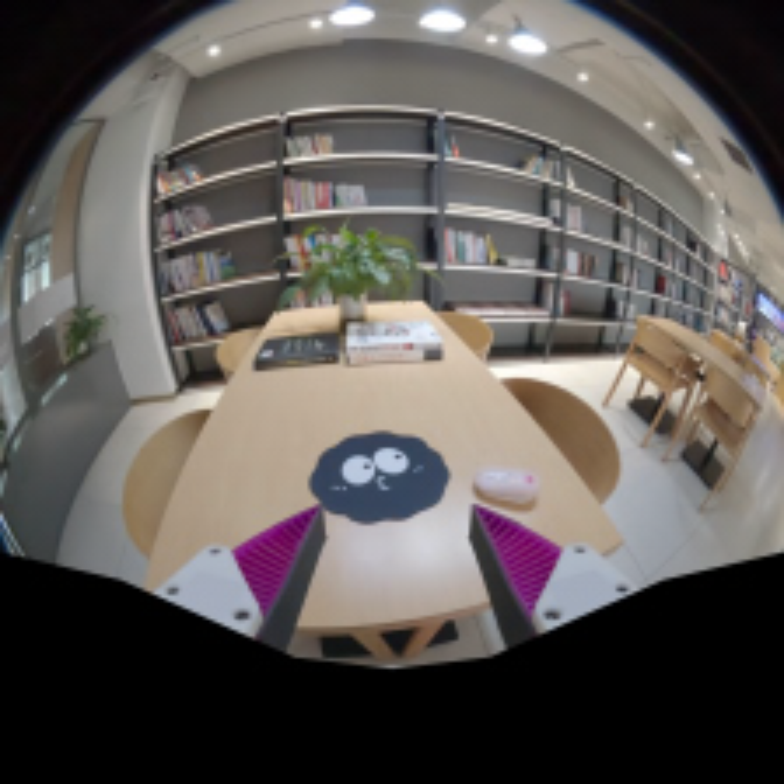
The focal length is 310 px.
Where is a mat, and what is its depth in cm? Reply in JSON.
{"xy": [376, 477], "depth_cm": 47.2}
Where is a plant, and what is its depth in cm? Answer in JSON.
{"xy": [355, 260], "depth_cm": 90.2}
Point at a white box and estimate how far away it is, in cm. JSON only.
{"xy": [393, 344], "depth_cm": 82.8}
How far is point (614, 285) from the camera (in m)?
2.339
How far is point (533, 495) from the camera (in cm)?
40.1
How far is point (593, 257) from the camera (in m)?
2.290
